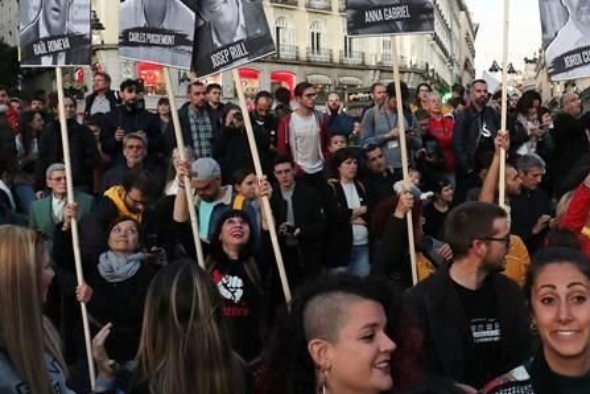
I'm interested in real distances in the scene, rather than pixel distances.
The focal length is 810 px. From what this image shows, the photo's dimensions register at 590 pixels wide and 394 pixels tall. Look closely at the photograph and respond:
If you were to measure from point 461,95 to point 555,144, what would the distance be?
4.53 meters

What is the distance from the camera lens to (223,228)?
18.4 ft

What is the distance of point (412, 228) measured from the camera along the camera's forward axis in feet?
20.7

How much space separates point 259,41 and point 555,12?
270 cm

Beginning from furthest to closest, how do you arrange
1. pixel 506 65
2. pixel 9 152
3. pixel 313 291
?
pixel 9 152, pixel 506 65, pixel 313 291

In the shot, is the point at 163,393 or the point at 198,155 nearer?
the point at 163,393

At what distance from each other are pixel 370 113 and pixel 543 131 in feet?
8.53

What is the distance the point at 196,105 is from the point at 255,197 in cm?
334

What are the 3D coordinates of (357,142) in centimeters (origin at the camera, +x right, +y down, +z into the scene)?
(90, -79, 1169)

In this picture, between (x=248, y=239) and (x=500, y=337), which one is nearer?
(x=500, y=337)

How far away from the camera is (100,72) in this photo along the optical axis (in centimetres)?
1335

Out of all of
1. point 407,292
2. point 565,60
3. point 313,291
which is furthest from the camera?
point 565,60

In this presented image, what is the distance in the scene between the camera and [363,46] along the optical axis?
201 feet

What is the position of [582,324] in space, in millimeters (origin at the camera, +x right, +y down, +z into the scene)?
(932, 411, 2617)

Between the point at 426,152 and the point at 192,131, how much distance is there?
300 cm

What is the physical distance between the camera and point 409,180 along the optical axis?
663 cm

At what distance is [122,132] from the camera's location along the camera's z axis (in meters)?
10.8

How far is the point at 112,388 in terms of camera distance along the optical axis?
401cm

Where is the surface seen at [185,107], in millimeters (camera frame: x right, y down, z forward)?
(-1457, -1195, 10907)

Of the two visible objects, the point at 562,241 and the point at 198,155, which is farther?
the point at 198,155

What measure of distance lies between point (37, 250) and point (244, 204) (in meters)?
4.07

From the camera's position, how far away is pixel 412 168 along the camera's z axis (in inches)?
364

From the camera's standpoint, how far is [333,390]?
2.62 meters
